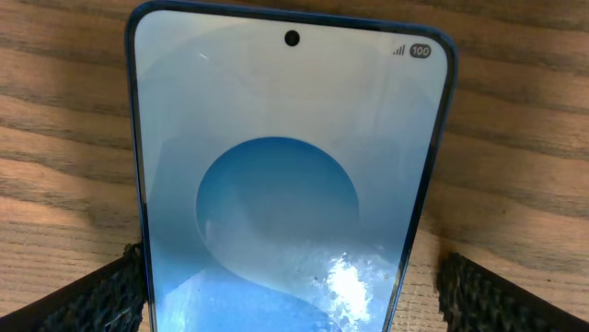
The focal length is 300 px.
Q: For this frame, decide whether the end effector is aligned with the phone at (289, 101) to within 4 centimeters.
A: No.
